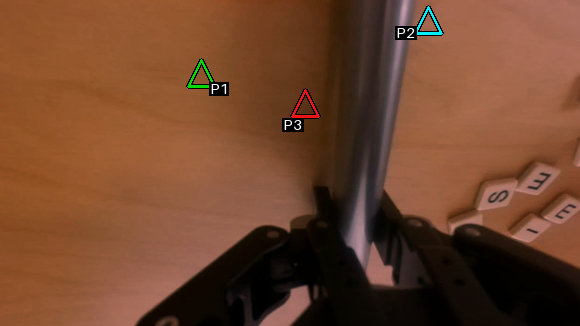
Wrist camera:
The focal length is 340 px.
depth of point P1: 132 mm
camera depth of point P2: 132 mm
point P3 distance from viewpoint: 146 mm
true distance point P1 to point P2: 90 mm
